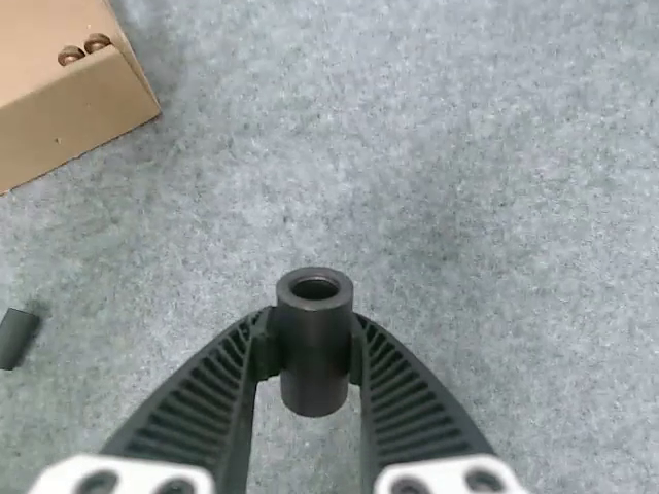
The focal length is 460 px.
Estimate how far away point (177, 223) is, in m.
0.312
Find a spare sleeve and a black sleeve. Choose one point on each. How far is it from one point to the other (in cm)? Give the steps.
Spare sleeve: pixel (16, 336), depth ≈ 27.6 cm
Black sleeve: pixel (314, 346), depth ≈ 12.0 cm
Difference across the image ≈ 18.7 cm
Depth difference = 27.6 − 12.0 = 15.6 cm
Total distance = √(difference across the image² + depth difference²) = √(18.7² + 15.6²) = 24.4 cm
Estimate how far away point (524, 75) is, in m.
0.346
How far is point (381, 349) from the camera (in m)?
0.114
